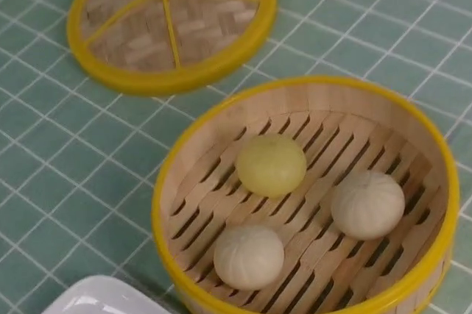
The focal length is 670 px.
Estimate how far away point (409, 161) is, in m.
0.534
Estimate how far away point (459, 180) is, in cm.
55.7
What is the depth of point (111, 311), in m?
0.542
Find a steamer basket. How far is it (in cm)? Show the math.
Position in the image: (351, 290)
Edges: (152, 219), (456, 219)
Span in the image = 456 - 152 = 304 px
Physical span ≈ 22.1 cm
Distance = focal length × physical span / span in the image = 670 × 22.1 / 304 = 48.7 cm
